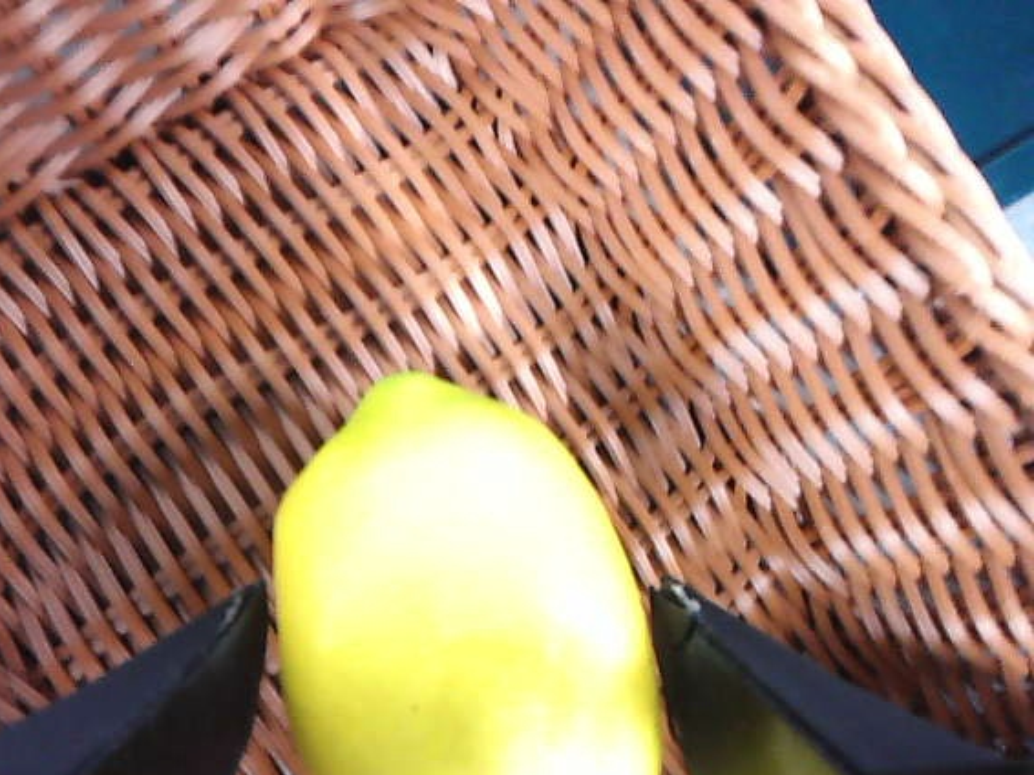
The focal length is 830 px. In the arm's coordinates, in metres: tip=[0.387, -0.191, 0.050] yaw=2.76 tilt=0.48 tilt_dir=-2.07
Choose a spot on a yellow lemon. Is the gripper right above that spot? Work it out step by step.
Yellow lemon: at (461, 715)
Going straight down, the gripper lands at: (462, 607)
Gap right in the image ≈ -0.001 m
Gap up in the image ≈ -0.012 m
Image right, in the arm's axes = (cos(yaw), sin(yaw)) = (cos(2.76), sin(2.76)) = (-0.928, 0.372)
Image up, in the arm's axes = (-sin(yaw), cos(yaw)) = (-0.372, -0.928)
Move = gap right × image right + gap up × image up = -0.001 × (-0.928, 0.372) + (-0.012) × (-0.372, -0.928) = (0.005, 0.011) m
Target = tip + move = (0.387, -0.191) + (0.005, 0.011) = (0.392, -0.180) m
Length of the move = √(0.005² + 0.011²) = 0.012 m
Lined up (within 0.02 m)? 0.012 < 0.02, so yes
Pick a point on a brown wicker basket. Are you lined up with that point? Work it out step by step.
Brown wicker basket: at (687, 275)
Going straight down, the gripper lands at: (462, 607)
Gap right in the image ≈ 0.042 m
Gap up in the image ≈ 0.058 m
Image right, in the arm's axes = (cos(yaw), sin(yaw)) = (cos(2.76), sin(2.76)) = (-0.928, 0.372)
Image up, in the arm's axes = (-sin(yaw), cos(yaw)) = (-0.372, -0.928)
Move = gap right × image right + gap up × image up = 0.042 × (-0.928, 0.372) + 0.058 × (-0.372, -0.928) = (-0.061, -0.038) m
Target = tip + move = (0.387, -0.191) + (-0.061, -0.038) = (0.326, -0.229) m
Length of the move = √((-0.061)² + (-0.038)²) = 0.072 m
Lined up (within 0.02 m)? 0.072 ≥ 0.02, so no
